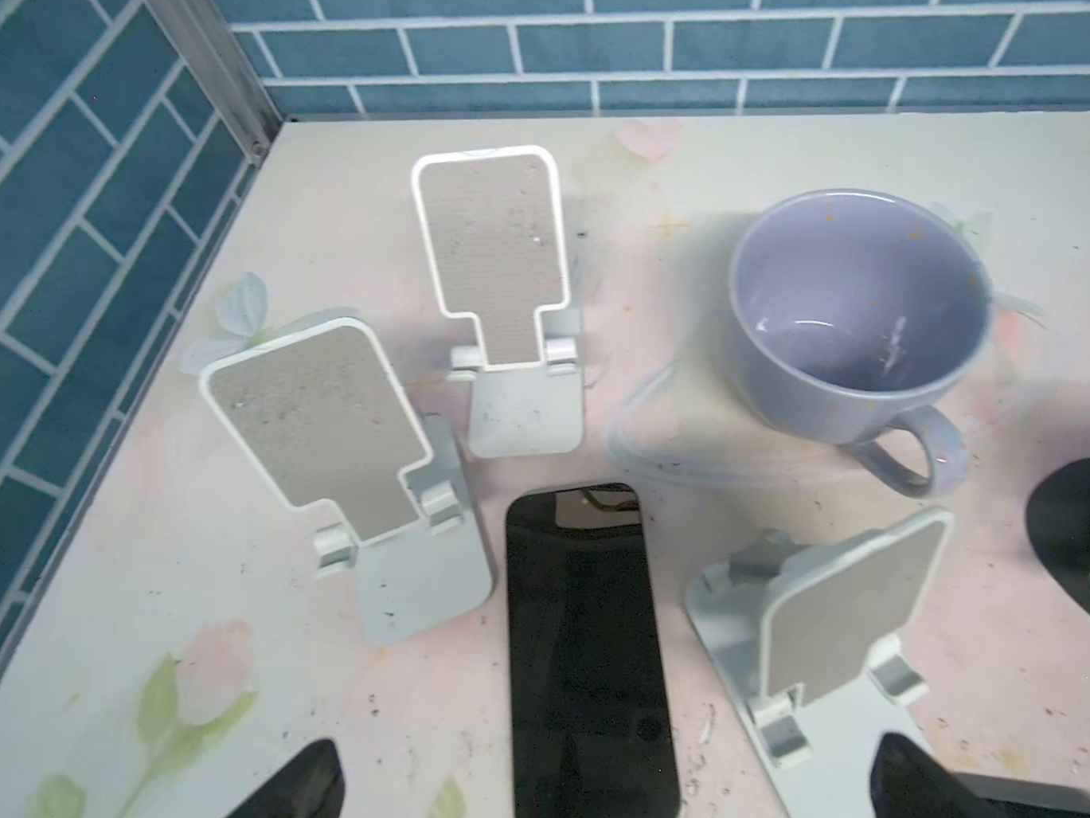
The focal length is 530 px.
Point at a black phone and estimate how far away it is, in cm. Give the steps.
Position in the image: (585, 665)
Opposite edges: (509, 674), (660, 656)
Apparent size = √((660 − 509)² + (674 − 656)²) = 152 px
Physical size ≈ 7.2 cm
Distance = focal length × physical size / apparent size = 530 × 7.2 / 152 = 25.1 cm
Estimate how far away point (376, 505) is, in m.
0.245
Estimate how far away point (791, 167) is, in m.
0.398
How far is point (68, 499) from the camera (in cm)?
36.7
